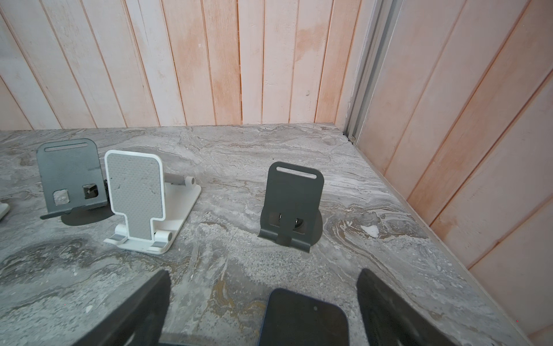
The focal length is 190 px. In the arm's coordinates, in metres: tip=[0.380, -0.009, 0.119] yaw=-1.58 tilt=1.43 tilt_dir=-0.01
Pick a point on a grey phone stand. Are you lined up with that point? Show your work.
Grey phone stand: pixel (290, 214)
Going straight down, the gripper lands: below the picture
Offset right in the picture ≈ 0.033 m
Offset up in the picture ≈ 0.099 m
Picture right, in the arm's axes = (cos(yaw), sin(yaw)) = (cos(-1.58), sin(-1.58)) = (-0.009, -1.000)
Picture up, in the arm's axes = (-sin(yaw), cos(yaw)) = (1.000, -0.009)
Move = offset right × picture right + offset up × picture up = 0.033 × (-0.009, -1.000) + 0.099 × (1.000, -0.009) = (0.099, -0.034) m
Goal = tip + move = (0.380, -0.009) + (0.099, -0.034) = (0.479, -0.043) m
Length of the move = √(0.099² + (-0.034)²) = 0.105 m
Lined up (within 0.02 m)? 0.105 ≥ 0.02, so no
